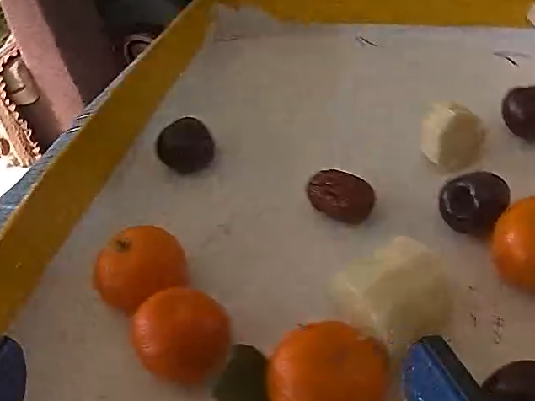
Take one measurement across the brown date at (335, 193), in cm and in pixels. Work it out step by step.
Real size ≈ 3.1 cm
Endpoints: (308, 180), (372, 212)
Size in pixels = sqrt((372 - 308)^2 + (212 - 180)^2) = 72 px
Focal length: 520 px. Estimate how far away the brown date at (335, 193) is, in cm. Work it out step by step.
Distance from the camera = focal length * real size / size in pixels = 520 * 3.1 / 72 = 22.4 cm
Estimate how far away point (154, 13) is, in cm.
132.0
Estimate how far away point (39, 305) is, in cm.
22.2
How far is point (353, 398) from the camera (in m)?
0.138
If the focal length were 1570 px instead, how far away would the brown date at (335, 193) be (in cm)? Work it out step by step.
Distance from the camera = focal length * real size / size in pixels = 1570 * 3.1 / 72 = 67.6 cm
